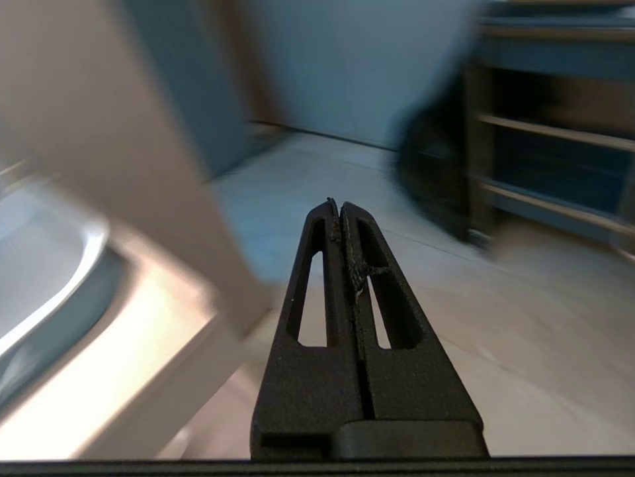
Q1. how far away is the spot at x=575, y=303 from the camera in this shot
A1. roughly 4.5 ft

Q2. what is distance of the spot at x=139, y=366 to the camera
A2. roughly 1.4 ft

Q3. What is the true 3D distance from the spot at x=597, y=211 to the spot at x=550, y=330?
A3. roughly 1.2 ft

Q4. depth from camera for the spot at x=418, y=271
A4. roughly 5.1 ft

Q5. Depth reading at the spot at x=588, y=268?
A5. roughly 4.7 ft

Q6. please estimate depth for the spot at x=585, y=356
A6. roughly 4.1 ft

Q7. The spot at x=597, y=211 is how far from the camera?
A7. roughly 4.1 ft

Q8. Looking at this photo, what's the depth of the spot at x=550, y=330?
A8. roughly 4.3 ft

